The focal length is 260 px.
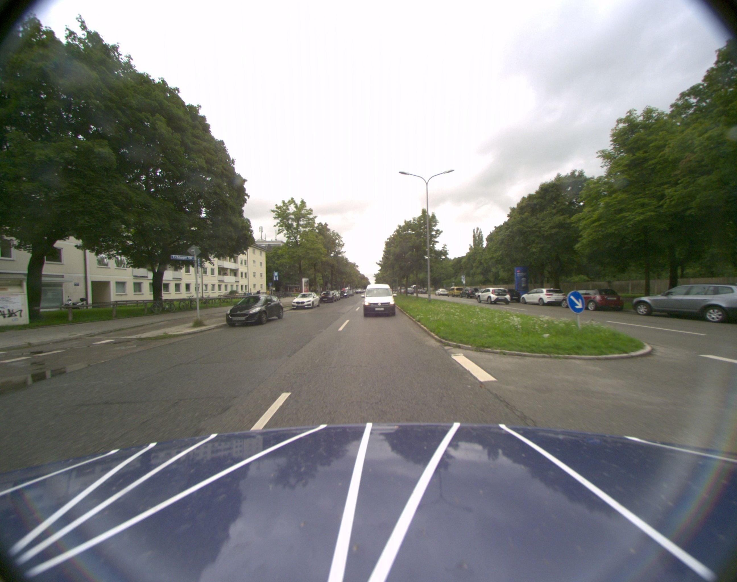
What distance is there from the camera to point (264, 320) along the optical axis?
41.3 ft

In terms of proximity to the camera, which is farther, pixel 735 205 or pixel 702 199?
pixel 735 205

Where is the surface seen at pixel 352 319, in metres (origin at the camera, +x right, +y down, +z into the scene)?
(-0.96, 1.38, 13.94)

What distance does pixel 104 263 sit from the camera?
27780mm

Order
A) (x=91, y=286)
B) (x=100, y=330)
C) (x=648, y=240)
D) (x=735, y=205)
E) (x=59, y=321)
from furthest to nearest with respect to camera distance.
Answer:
(x=91, y=286), (x=648, y=240), (x=735, y=205), (x=59, y=321), (x=100, y=330)

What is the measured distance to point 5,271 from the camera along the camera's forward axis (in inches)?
791

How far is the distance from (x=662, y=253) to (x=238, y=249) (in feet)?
114

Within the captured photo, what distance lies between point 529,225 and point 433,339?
21.1 metres

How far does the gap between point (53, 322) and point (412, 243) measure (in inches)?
889

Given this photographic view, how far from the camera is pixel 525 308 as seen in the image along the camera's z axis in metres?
19.0

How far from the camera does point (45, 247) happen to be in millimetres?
12979

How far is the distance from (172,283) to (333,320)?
116ft

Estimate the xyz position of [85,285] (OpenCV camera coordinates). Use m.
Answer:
(-28.29, -0.86, 25.71)

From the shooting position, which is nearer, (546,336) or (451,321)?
(546,336)

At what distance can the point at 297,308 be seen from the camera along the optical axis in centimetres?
2221

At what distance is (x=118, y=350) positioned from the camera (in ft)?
27.0

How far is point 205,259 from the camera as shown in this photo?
756 inches

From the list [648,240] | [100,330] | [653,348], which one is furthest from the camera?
[648,240]

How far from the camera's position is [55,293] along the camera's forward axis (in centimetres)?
2332

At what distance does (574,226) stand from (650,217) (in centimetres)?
640

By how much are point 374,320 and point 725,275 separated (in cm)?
3793

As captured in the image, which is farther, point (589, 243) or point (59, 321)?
point (589, 243)

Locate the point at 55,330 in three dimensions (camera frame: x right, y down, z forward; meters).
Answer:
(-13.35, 1.55, 10.98)
